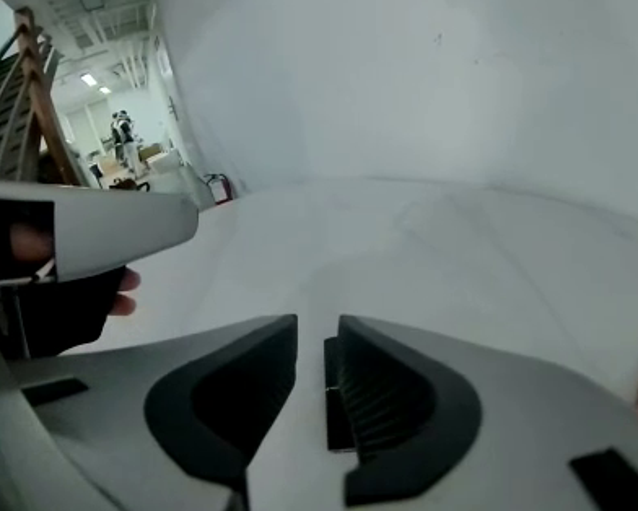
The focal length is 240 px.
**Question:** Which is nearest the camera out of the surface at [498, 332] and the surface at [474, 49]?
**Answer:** surface at [498, 332]

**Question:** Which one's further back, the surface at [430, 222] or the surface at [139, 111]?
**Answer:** surface at [139, 111]

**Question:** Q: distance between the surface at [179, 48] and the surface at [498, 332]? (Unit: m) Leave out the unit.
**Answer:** 1.943

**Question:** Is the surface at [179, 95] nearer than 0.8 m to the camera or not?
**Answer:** no

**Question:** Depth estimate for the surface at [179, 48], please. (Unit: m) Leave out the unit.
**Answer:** 1.080

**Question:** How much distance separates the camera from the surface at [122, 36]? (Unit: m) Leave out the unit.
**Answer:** 1.695

